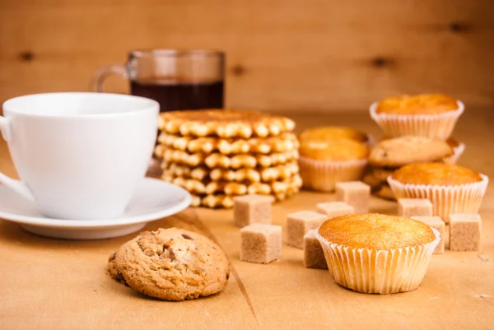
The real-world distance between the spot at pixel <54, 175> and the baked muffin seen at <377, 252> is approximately 20 centimetres.
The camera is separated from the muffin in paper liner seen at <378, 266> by 69 centimetres.
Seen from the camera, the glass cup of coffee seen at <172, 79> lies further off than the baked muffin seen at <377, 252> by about 28 centimetres.
